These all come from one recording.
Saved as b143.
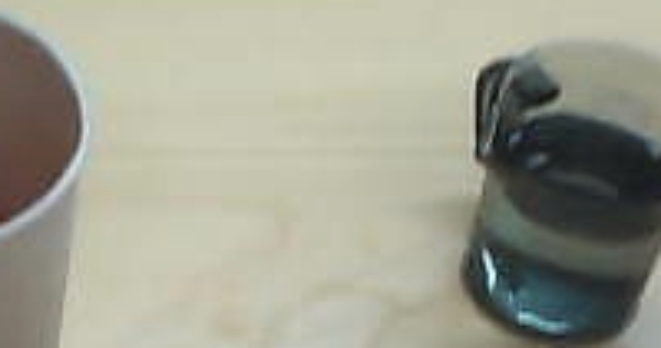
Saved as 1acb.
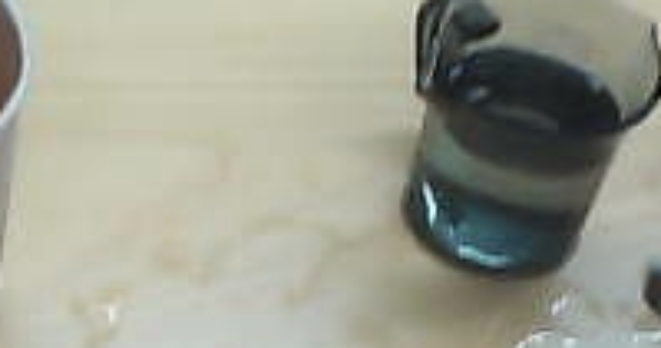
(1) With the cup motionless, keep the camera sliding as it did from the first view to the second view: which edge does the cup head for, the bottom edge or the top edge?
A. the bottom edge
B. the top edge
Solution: B
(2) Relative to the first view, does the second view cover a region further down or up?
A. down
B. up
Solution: A
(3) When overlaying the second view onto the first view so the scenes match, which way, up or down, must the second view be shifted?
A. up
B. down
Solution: B
